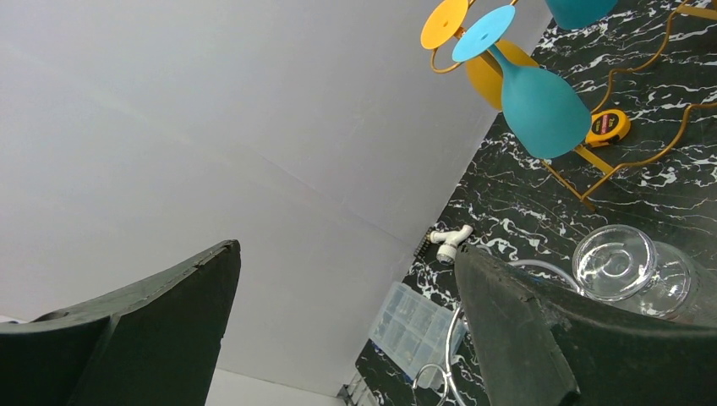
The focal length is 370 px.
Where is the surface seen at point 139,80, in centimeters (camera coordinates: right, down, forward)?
(-34.0, -20.2, 58.1)

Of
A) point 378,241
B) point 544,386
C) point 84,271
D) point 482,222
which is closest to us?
point 544,386

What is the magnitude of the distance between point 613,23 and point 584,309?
0.831 metres

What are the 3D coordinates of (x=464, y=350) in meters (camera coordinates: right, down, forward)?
(0.195, 0.249, 0.629)

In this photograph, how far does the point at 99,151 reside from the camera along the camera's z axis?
583mm

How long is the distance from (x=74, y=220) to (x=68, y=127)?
0.489 feet

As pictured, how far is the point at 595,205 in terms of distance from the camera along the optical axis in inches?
21.89

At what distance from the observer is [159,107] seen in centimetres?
59.9

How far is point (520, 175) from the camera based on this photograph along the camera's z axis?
0.700 meters

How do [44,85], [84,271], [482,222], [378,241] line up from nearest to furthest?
[44,85] → [84,271] → [482,222] → [378,241]

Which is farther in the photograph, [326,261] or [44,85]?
[326,261]

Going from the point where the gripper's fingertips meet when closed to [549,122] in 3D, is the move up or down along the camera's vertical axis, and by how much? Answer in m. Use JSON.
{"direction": "up", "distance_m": 0.112}

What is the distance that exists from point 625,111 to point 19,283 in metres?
1.015

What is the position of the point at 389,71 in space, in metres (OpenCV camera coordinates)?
(0.074, -0.268, 0.723)

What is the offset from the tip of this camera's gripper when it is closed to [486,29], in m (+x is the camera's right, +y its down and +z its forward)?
(0.146, -0.207, 0.238)

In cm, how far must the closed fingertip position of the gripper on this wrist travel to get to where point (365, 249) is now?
65.1

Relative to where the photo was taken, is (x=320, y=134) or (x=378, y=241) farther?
(x=378, y=241)

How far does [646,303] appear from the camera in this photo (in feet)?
0.830

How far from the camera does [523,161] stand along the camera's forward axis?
27.87 inches

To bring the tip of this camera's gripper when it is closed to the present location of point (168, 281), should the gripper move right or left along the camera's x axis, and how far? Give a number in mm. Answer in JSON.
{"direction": "left", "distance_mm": 47}

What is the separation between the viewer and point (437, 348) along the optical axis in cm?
63.0

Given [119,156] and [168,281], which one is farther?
[119,156]

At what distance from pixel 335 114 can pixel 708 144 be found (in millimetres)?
557

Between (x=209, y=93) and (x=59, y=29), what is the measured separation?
0.218 m

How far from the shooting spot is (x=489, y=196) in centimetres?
74.1

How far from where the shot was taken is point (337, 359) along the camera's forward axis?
83.9cm

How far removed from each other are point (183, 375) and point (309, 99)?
63.1cm
